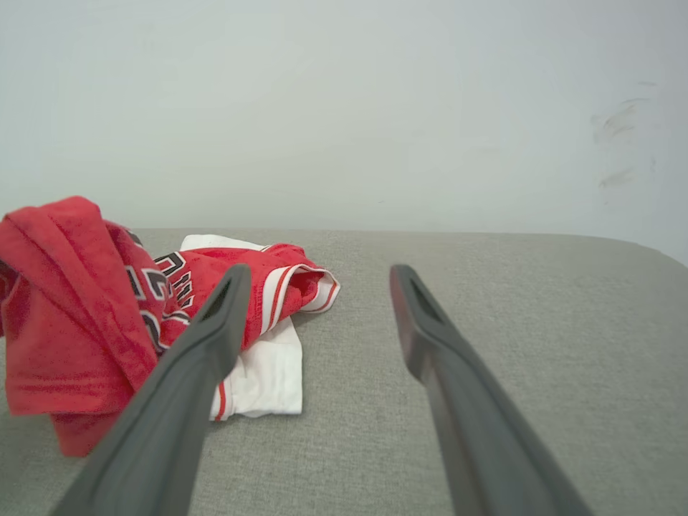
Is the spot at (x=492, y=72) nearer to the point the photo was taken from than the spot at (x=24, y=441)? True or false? false
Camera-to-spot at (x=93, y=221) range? approx. 19.2 cm
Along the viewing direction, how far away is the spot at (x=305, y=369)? approx. 25.0 cm
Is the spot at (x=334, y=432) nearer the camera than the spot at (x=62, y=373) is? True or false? false
